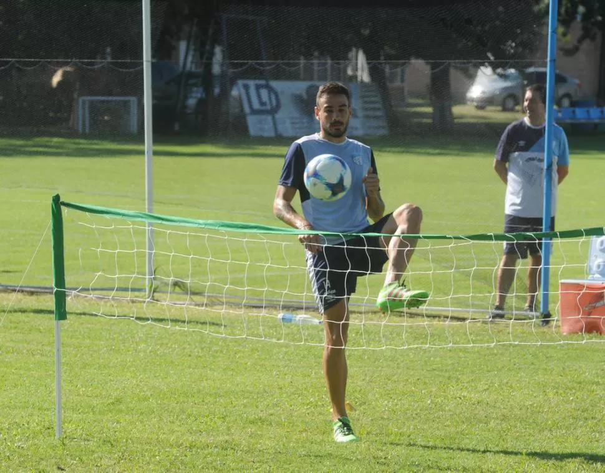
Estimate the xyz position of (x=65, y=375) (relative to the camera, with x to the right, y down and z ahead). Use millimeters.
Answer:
(-1861, 1096, 15078)

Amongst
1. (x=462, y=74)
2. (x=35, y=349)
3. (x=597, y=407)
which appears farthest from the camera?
(x=462, y=74)

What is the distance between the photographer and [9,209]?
1123 inches

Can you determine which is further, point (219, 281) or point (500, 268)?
point (219, 281)

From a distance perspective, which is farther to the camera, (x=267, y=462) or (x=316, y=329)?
(x=316, y=329)

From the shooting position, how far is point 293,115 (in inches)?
871

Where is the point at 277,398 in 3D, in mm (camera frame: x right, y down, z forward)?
(-179, 1177, 13945)

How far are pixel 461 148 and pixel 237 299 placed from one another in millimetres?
3096

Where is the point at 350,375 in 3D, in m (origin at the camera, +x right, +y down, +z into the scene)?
(0.39, 1.12, 15.46)

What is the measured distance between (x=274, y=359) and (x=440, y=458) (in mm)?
5056

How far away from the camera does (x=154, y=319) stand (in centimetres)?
1925

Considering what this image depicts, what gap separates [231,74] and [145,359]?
654 centimetres

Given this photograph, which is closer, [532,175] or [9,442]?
[9,442]

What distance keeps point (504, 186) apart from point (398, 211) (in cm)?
895

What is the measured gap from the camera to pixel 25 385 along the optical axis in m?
14.4

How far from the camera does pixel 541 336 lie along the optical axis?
18.3 meters

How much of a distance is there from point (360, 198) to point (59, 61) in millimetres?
10591

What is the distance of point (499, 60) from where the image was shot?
65.9ft

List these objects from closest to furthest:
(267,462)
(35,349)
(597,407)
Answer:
(267,462) → (597,407) → (35,349)

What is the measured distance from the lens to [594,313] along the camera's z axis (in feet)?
59.9

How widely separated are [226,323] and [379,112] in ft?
11.5

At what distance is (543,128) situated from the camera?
19.3 meters

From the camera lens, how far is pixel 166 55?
23.2 metres
